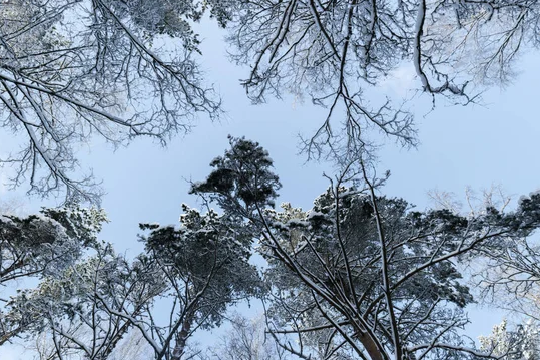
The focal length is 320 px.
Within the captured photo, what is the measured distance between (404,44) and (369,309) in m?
3.16

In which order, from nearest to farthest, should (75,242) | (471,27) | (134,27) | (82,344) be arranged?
(82,344) → (134,27) → (471,27) → (75,242)

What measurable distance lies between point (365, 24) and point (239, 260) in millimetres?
5888

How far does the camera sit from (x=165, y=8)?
5236mm

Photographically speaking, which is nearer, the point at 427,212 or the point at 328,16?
the point at 328,16

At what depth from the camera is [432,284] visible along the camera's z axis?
22.1 ft

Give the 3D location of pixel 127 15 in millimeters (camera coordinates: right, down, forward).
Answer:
(-1931, -2238, 4372)

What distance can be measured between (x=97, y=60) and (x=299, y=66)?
3.09 metres

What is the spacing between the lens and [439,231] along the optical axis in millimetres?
5411

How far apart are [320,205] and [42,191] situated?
222 inches

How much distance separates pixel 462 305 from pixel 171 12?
8.70 meters

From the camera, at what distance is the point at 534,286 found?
7685 mm

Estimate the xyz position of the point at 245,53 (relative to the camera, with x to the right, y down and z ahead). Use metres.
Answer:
(-0.36, -1.94, 4.89)

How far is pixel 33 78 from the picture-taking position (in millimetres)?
4666

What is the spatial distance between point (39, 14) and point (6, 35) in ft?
1.86

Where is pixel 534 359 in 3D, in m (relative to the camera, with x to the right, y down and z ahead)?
(5.91, 4.00, 7.03)

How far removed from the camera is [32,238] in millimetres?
7846

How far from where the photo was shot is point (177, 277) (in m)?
7.11

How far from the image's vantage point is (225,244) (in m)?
7.27

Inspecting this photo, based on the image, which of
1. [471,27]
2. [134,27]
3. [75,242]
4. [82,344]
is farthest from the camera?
[75,242]

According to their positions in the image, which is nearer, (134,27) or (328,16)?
(328,16)

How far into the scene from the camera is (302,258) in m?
7.01
